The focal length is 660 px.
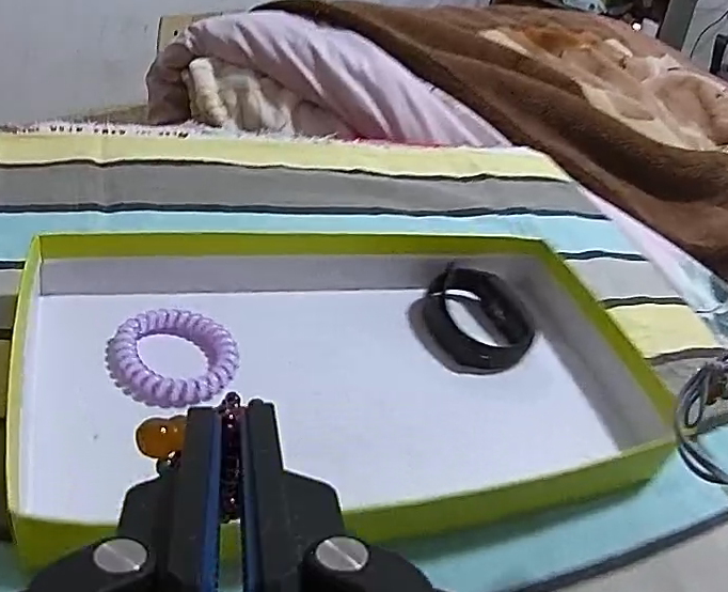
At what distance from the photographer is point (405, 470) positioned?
0.26 m

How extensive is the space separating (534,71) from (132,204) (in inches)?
24.56

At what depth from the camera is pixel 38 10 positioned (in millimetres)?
1107

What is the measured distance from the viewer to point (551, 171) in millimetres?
541

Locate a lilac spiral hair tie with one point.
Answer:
(172, 357)

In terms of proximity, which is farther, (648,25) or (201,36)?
(648,25)

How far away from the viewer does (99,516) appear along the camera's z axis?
0.20 meters

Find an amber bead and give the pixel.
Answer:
[169,440]

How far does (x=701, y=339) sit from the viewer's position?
15.50 inches

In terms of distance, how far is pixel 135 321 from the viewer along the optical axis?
0.27 m

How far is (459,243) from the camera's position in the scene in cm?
35.6

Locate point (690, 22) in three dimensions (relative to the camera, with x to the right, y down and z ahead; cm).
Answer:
(134.8, -102.2, 221.9)

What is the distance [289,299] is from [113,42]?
1.22 meters

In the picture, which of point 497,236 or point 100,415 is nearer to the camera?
point 100,415

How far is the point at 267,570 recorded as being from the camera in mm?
75

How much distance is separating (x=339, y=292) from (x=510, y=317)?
9.1cm

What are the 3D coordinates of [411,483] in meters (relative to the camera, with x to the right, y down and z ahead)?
(0.021, 0.074, 0.254)

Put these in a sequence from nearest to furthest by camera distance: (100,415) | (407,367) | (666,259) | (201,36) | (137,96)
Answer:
(100,415) → (407,367) → (666,259) → (201,36) → (137,96)

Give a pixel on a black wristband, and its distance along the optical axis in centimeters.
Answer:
[478, 333], 34.1 centimeters

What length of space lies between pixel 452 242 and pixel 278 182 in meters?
0.13
